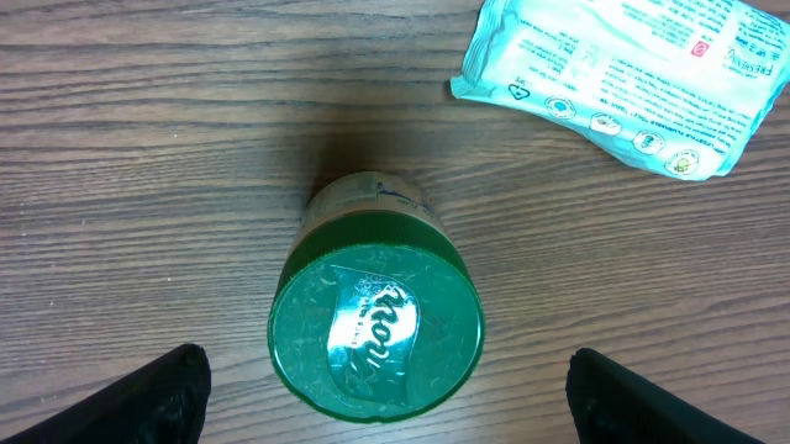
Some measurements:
Question: When the pale green printed packet at pixel (657, 74) is spotted after the green ribbed lid during a straight side-to-side glance across the photo, toward which side, left or right, is the glance moving?
(a) left
(b) right
Answer: b

Question: To push the green ribbed lid away from the pale green printed packet at pixel (657, 74), which side of the green ribbed lid does my hand go on, right or left, from the camera's view?
(a) left
(b) right
Answer: b

Question: If paint floods the photo upward from the bottom, does the green ribbed lid stay clear of it longer than the pale green printed packet at pixel (657, 74)?
(a) yes
(b) no
Answer: b

